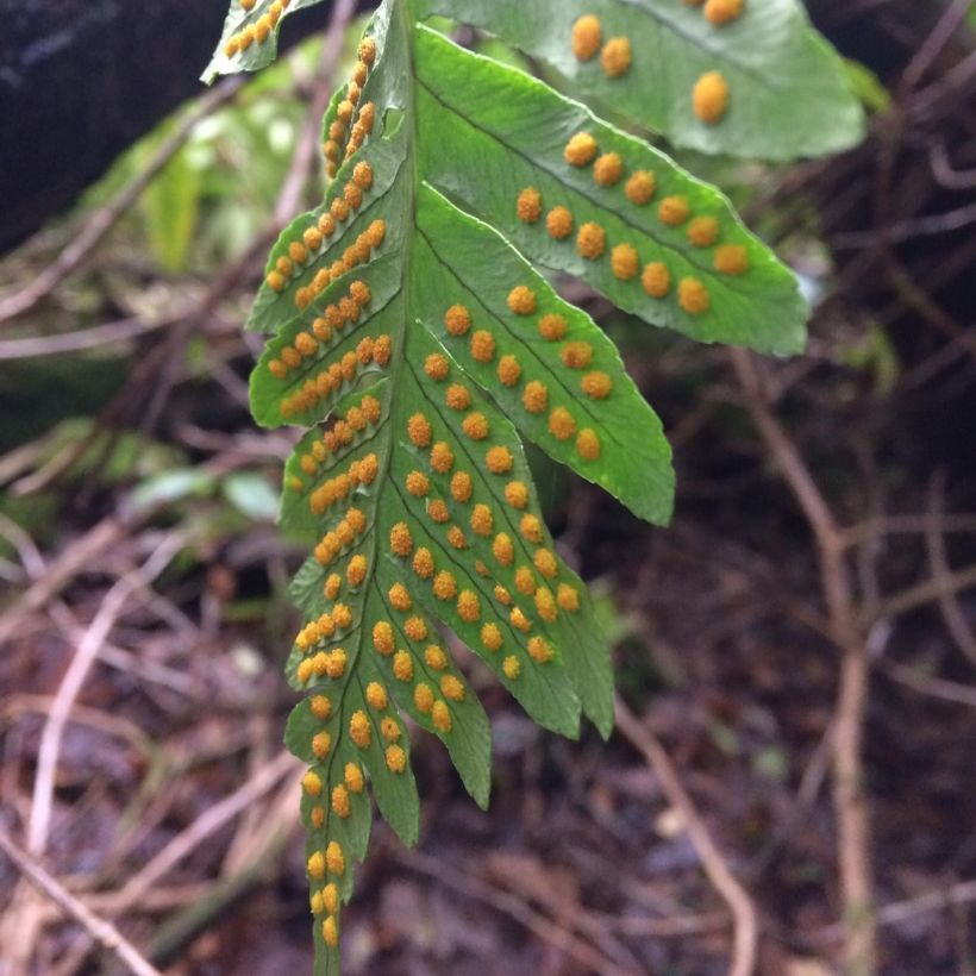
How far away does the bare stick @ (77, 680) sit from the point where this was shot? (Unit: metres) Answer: approximately 0.604 metres
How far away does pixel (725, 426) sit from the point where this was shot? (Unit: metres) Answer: approximately 0.773 metres
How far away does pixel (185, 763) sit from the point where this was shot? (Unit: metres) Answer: approximately 0.610 metres
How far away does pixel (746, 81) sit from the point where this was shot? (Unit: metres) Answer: approximately 0.282 metres
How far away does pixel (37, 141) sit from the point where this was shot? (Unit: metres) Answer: approximately 0.400 metres
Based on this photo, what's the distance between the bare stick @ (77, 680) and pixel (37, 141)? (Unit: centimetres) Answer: approximately 28.7 centimetres
